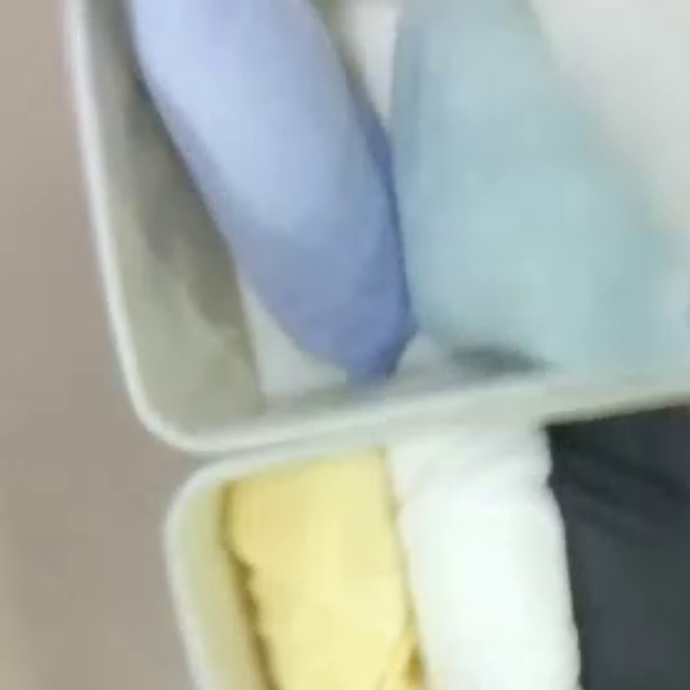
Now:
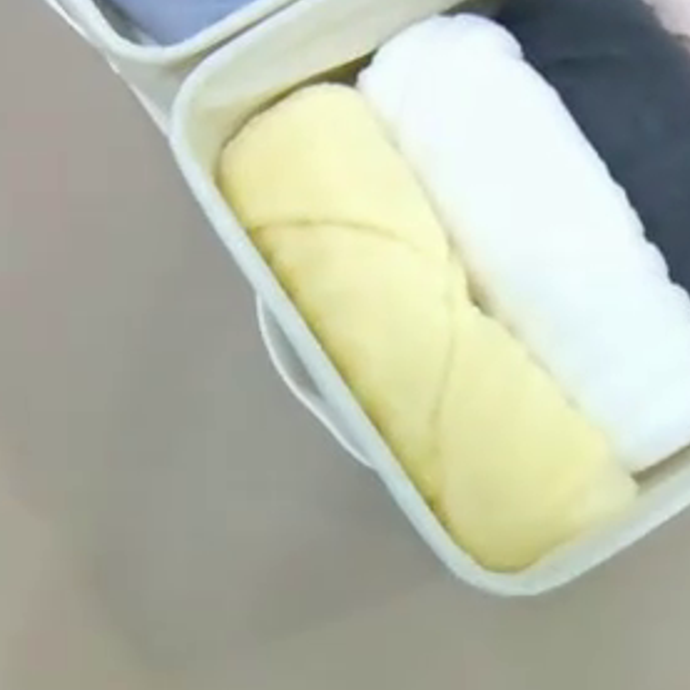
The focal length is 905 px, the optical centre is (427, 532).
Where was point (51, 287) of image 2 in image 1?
[79, 435]
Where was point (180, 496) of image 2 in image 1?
[137, 660]
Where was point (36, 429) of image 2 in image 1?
[35, 551]
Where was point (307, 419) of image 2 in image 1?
hidden
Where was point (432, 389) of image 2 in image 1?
out of view
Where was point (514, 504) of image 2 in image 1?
out of view
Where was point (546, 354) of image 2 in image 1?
out of view
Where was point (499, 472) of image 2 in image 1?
out of view
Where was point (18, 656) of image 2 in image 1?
out of view
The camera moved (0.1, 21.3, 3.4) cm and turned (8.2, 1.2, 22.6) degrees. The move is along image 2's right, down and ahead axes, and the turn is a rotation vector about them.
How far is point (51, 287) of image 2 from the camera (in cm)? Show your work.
In image 1: (79, 435)
Lens distortion: too large to triangulate
Estimated depth ≈ 41.8 cm
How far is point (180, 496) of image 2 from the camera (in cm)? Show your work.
In image 1: (137, 660)
Lens distortion: too large to triangulate
Estimated depth ≈ 42.7 cm
